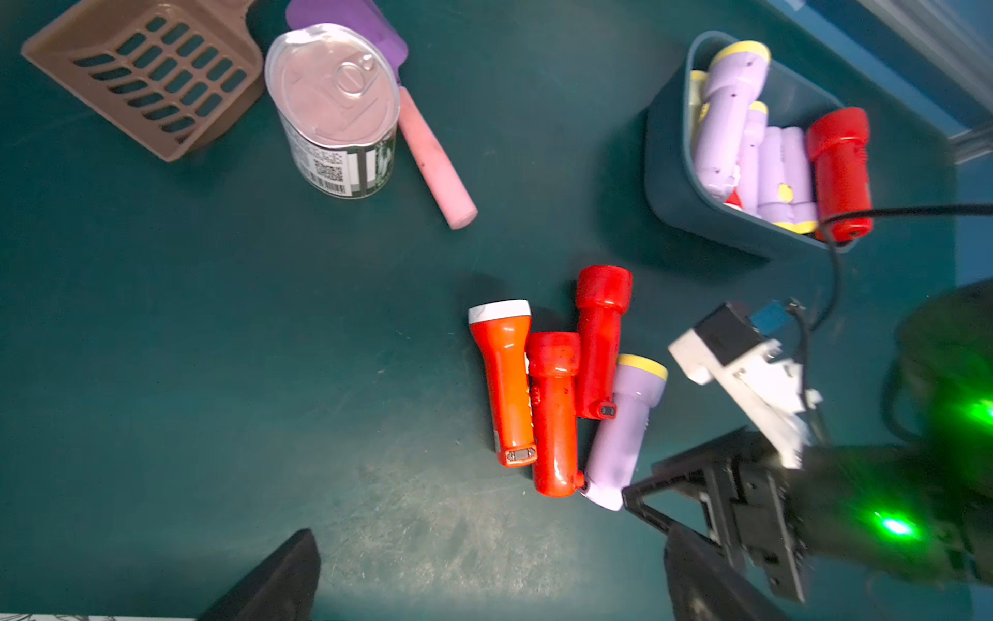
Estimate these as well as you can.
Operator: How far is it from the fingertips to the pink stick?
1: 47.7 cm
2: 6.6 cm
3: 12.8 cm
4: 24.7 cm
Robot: 4
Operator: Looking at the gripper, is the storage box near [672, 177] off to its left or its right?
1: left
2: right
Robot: 2
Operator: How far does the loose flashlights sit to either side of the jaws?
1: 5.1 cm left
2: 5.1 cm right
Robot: 2
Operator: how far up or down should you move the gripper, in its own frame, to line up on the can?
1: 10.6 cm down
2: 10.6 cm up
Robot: 2
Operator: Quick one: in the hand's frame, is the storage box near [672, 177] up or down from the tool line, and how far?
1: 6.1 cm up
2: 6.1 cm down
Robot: 1
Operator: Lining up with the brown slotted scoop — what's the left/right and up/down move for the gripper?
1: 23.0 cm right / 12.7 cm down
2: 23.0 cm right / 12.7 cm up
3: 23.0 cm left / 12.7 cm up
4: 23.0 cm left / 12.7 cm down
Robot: 3
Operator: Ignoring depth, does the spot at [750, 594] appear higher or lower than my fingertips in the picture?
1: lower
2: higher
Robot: 1
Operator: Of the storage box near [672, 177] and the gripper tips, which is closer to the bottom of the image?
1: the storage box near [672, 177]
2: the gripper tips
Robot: 2
